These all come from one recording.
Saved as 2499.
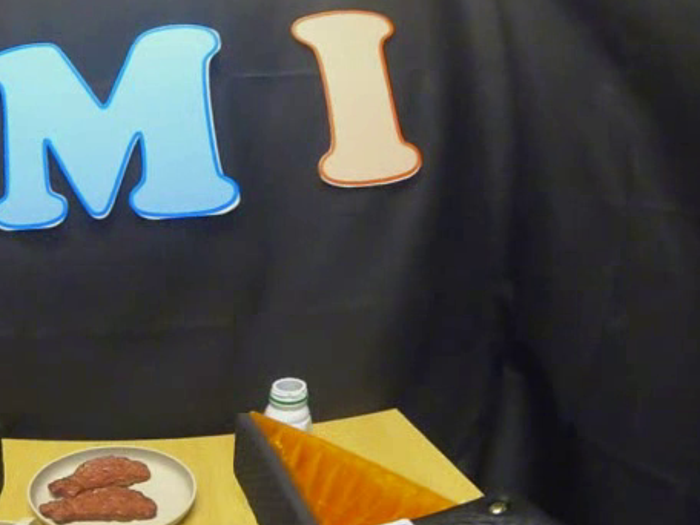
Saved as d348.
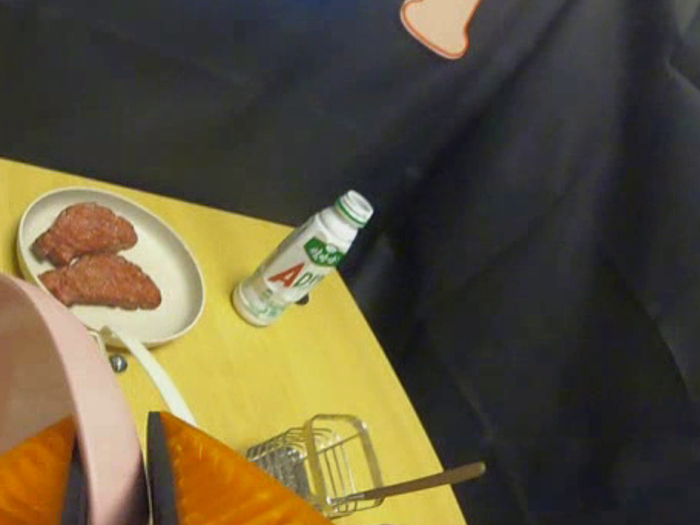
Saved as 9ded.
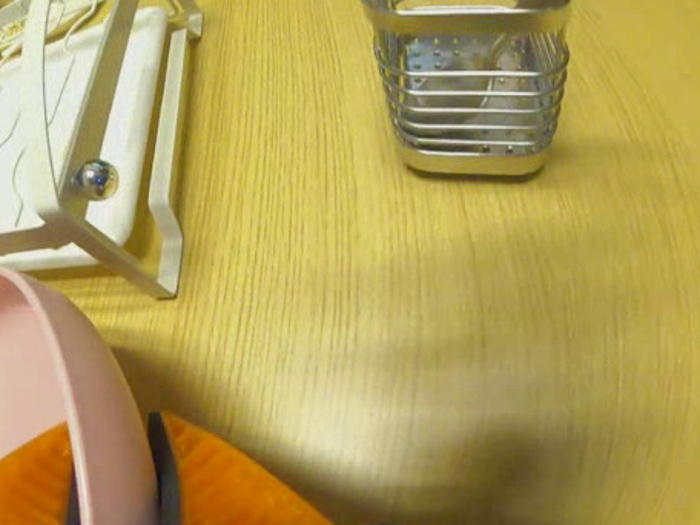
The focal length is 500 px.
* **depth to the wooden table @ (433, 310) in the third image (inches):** 7.8
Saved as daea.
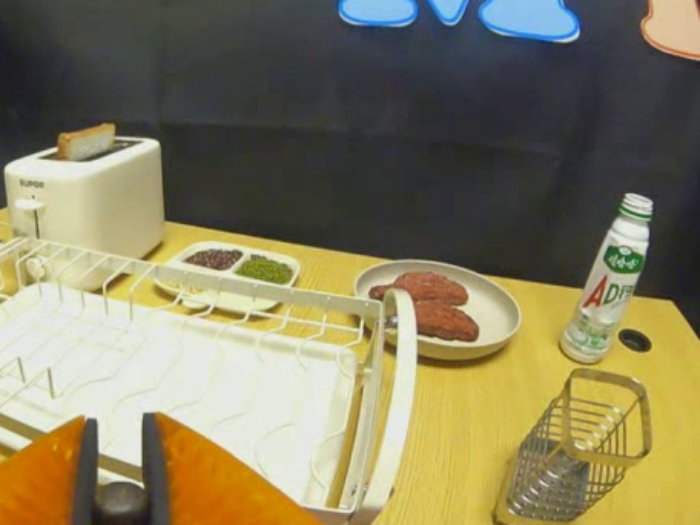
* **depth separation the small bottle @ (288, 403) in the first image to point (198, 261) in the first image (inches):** 7.1
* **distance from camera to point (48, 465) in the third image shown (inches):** 3.6
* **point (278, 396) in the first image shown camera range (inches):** 18.7
